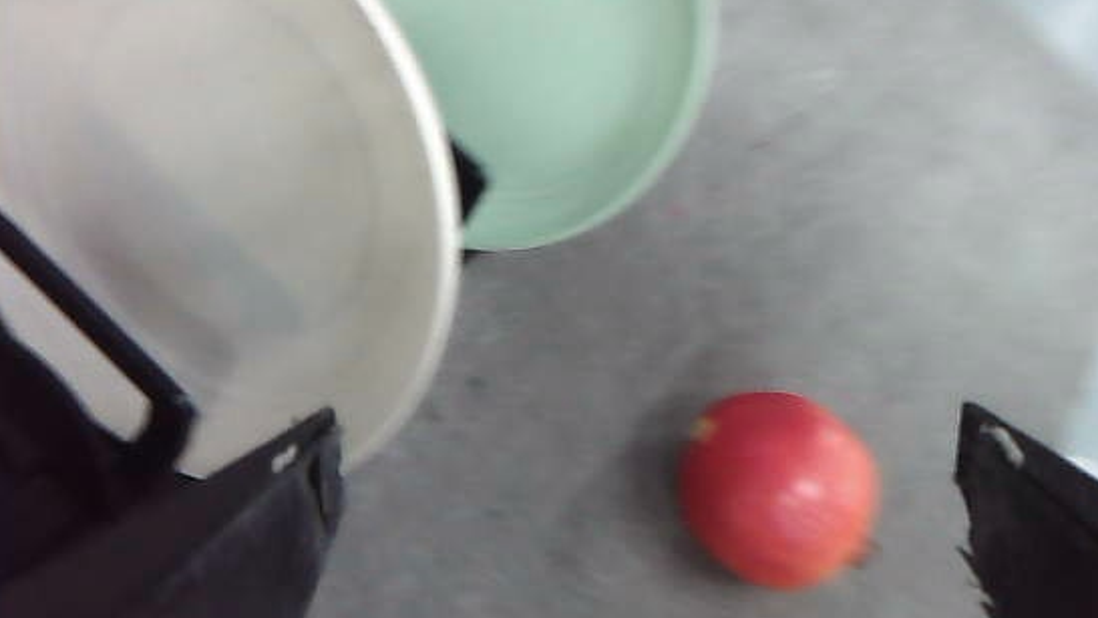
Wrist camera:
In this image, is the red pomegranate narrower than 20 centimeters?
Yes
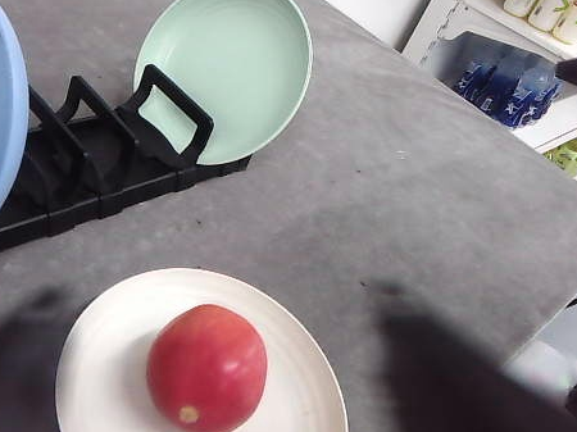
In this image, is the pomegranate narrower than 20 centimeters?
Yes
